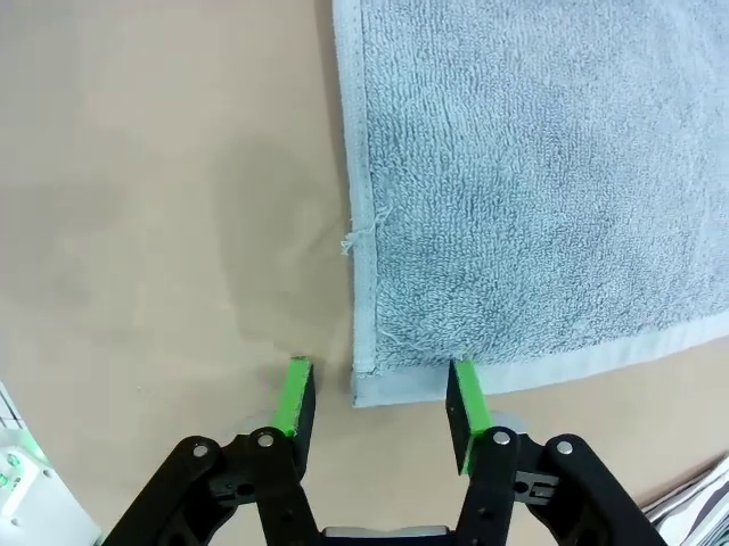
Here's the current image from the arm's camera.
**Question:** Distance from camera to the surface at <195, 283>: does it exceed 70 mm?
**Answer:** yes

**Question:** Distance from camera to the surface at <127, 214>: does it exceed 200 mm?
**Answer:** no

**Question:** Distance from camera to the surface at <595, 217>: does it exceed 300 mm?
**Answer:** no

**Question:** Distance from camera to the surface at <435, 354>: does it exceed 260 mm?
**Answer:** no

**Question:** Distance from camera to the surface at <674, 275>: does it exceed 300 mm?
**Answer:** no

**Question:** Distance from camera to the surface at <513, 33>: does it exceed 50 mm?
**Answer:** yes

